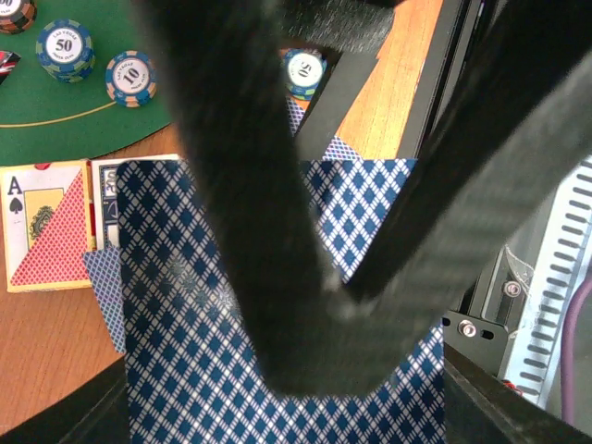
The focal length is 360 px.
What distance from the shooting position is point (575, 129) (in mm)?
34

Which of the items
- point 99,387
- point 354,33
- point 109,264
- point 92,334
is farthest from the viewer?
point 92,334

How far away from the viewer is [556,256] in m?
0.287

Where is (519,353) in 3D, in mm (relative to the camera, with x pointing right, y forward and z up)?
(180, 284, -103)

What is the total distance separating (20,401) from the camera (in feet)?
0.899

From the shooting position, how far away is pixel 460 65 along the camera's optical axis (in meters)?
0.295

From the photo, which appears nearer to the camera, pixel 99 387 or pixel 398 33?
pixel 99 387

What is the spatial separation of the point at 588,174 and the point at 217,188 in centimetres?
35.6

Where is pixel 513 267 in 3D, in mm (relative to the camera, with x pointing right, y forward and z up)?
(175, 284, -35)

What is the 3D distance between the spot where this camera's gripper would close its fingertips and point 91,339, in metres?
0.246

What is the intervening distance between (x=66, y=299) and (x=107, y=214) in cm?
7.9

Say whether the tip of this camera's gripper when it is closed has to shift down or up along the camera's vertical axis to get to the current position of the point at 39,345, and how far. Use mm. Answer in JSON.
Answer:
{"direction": "down", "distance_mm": 59}

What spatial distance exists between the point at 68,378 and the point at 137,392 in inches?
10.56

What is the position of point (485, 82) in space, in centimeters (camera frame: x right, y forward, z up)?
(2.1, 3.9, 1.5)

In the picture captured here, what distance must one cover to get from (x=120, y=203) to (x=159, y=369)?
0.031 meters

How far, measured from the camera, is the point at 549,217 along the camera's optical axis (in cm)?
28.7

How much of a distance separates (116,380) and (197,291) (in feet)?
0.073

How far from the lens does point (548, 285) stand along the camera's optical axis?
0.286m

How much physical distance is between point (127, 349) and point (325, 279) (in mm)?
45

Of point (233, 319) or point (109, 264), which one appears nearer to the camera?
point (233, 319)

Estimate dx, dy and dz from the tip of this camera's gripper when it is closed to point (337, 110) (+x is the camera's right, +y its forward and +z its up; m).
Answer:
(0.014, 0.021, 0.071)

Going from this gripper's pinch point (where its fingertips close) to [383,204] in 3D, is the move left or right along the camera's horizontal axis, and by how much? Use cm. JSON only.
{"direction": "right", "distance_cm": 1.7}

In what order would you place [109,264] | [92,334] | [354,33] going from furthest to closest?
[92,334] > [109,264] > [354,33]

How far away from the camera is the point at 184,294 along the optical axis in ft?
0.213

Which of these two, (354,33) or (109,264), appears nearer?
(354,33)

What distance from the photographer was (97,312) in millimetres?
278

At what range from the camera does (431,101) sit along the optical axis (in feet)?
0.966
